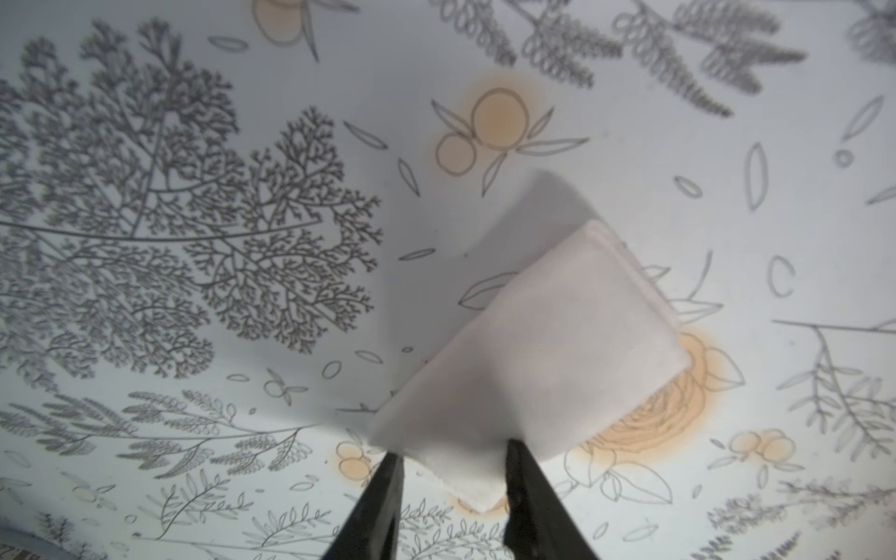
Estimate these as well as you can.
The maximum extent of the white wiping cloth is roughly 3.3 inches.
